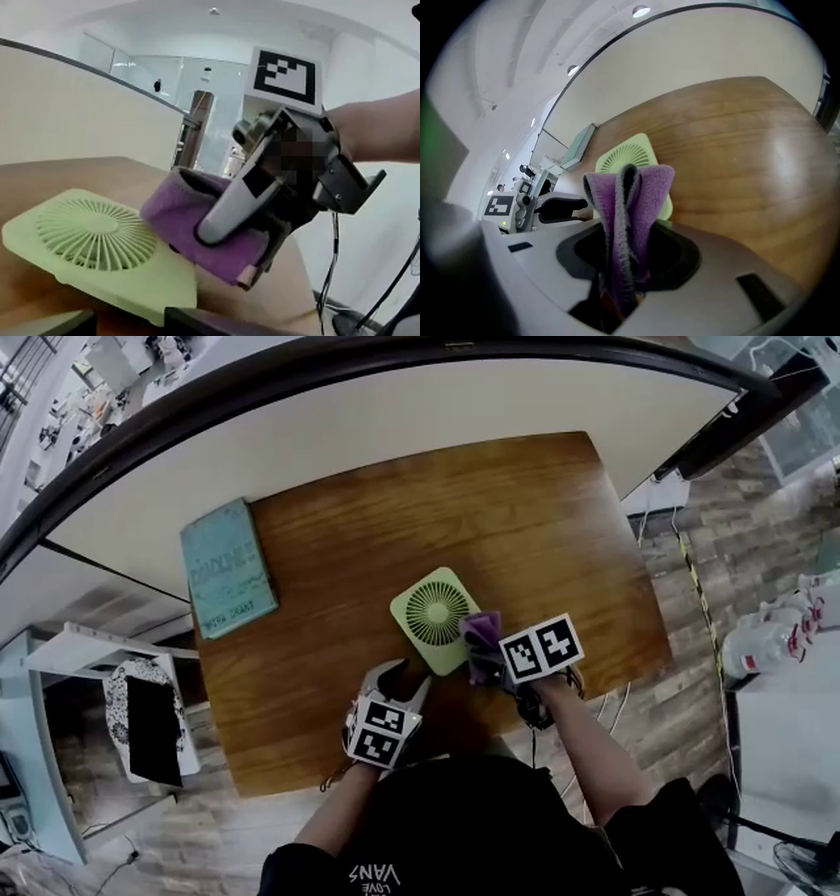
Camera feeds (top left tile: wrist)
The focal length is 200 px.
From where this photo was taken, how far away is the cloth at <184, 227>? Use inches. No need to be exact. around 7 in
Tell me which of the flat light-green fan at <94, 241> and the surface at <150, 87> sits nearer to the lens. the flat light-green fan at <94, 241>
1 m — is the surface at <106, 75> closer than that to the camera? yes
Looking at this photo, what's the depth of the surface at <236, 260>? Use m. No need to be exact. around 0.16 m
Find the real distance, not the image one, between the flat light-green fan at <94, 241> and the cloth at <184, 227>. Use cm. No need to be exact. around 8 cm
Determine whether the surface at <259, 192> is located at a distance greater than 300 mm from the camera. no
